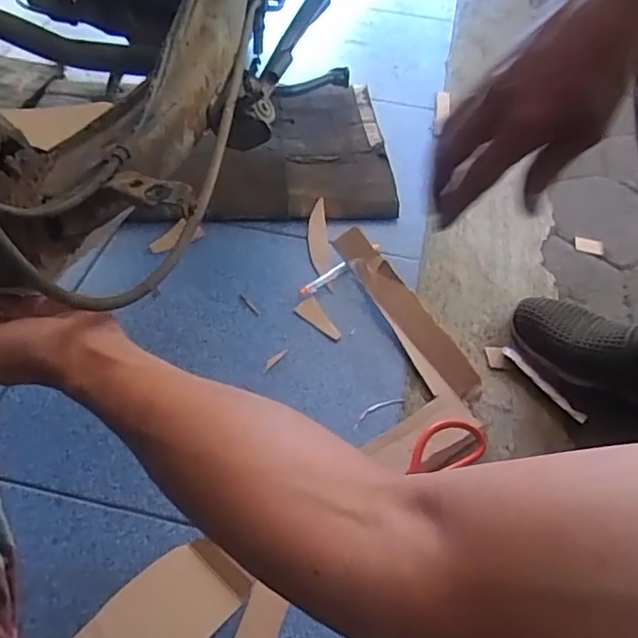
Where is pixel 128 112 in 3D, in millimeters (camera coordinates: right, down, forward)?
(-151, -164, 452)

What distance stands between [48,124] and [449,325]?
1.568 feet

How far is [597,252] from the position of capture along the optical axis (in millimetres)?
843

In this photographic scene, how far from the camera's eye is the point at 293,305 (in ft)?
2.251

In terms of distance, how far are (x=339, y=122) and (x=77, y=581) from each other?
2.498ft

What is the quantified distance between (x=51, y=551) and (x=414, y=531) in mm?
398

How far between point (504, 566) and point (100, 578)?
1.340 feet

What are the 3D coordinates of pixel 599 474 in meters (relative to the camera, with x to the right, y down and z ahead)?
(0.087, 0.048, 0.177)

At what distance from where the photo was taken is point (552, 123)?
333mm

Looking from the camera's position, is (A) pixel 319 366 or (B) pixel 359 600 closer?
(B) pixel 359 600

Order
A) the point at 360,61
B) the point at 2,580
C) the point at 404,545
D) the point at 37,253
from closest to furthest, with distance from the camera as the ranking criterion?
the point at 404,545, the point at 37,253, the point at 2,580, the point at 360,61

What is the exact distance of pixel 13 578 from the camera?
1.526ft

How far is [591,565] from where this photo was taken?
0.511 ft

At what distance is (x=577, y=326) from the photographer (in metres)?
0.678

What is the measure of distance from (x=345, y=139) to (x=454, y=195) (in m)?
0.571

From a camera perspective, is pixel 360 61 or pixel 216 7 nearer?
pixel 216 7

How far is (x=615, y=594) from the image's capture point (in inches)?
5.87

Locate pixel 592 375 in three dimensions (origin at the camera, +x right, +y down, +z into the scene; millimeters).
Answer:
(315, 65, 653)

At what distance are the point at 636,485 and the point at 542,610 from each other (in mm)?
45

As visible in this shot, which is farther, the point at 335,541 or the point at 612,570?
the point at 335,541

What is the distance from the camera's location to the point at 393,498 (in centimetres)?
23.0

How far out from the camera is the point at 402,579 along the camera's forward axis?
0.199 m

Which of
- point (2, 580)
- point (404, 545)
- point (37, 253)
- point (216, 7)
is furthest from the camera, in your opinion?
point (216, 7)
